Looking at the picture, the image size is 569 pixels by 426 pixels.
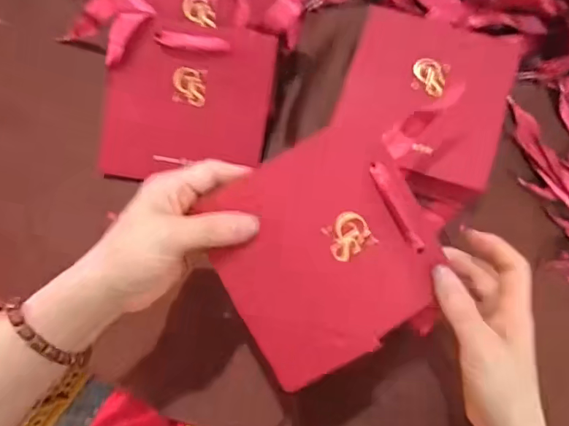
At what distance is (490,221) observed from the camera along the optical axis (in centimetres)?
43.9

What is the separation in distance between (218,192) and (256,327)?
92mm

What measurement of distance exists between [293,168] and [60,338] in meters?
0.177

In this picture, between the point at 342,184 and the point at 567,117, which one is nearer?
the point at 342,184

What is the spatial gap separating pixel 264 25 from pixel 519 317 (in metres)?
0.305

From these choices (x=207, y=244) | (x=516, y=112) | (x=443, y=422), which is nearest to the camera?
(x=207, y=244)

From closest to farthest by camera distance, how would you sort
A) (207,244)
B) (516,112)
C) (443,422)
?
(207,244) < (443,422) < (516,112)

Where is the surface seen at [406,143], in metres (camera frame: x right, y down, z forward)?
(0.084, -0.048, 0.319)

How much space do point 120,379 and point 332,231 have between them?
0.835 feet

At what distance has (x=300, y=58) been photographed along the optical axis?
45.6 cm

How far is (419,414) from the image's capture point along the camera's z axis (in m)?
0.392

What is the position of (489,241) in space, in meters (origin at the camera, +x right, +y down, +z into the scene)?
(0.141, 0.020, 0.316)

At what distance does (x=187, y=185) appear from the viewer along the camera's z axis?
0.292m

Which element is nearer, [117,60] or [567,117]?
[117,60]

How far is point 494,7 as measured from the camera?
453 millimetres

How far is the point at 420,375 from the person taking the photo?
1.277ft

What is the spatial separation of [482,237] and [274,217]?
0.145m

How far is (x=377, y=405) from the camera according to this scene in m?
0.408

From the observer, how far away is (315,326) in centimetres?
29.8

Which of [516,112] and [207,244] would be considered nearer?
[207,244]

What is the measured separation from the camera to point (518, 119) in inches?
16.93

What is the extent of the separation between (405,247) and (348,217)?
45 mm

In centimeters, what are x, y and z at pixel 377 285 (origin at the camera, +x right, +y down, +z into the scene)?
(6.2, 4.9, 31.1)
